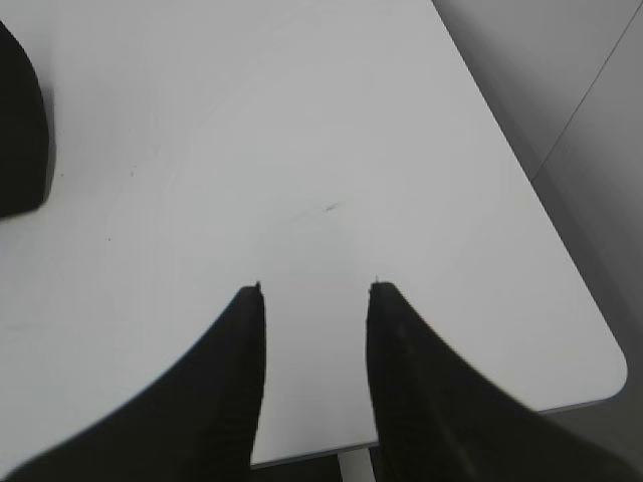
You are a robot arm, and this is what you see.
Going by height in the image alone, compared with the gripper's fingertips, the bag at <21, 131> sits higher.
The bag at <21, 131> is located 34.2 cm from the end effector's fingertips.
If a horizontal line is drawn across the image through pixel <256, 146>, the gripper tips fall below it.
